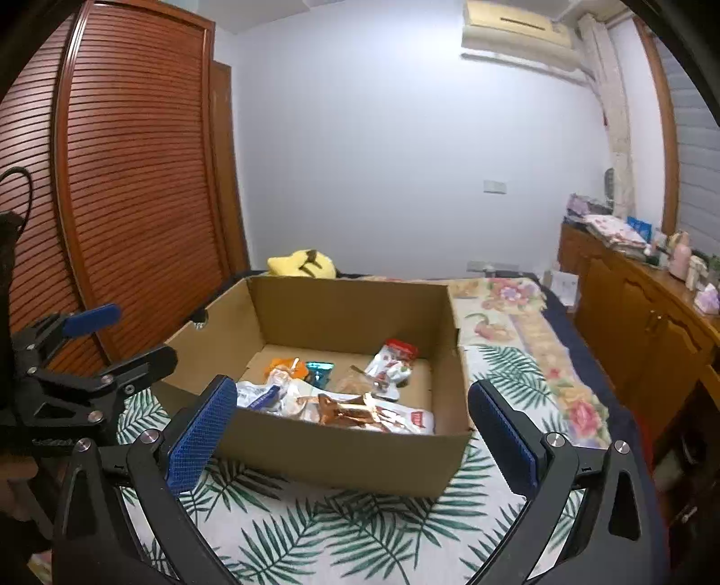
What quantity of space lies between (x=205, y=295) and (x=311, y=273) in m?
0.481

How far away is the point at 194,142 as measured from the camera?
2.854 ft

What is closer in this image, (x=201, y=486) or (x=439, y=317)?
(x=201, y=486)

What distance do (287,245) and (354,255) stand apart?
56.1cm

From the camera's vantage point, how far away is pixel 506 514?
0.177 metres

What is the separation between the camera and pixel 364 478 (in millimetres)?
203

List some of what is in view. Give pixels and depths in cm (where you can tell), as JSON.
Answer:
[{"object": "yellow plush toy", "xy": [302, 266], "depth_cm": 109.2}, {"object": "red-and-white pouch", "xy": [394, 360], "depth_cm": 37.4}, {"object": "open cardboard box", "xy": [342, 455], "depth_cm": 18.6}, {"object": "louvred wooden wardrobe", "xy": [135, 189], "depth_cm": 64.7}, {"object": "teal packet", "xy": [320, 371], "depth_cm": 36.3}, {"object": "wooden cabinet", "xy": [644, 324]}]

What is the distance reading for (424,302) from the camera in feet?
1.206

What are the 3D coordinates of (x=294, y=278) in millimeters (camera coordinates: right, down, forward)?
(-85, -29, 398)

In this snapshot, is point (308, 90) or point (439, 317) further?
point (308, 90)

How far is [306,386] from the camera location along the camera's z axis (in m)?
0.324

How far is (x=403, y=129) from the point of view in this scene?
161.3 centimetres

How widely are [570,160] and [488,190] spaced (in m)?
0.764

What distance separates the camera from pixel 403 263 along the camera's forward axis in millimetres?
2075

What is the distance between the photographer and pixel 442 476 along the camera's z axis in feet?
0.605

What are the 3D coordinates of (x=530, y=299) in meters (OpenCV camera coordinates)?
(0.798, 0.007, 1.063)

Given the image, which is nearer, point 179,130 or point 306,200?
point 179,130

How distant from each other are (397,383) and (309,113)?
78.58 inches
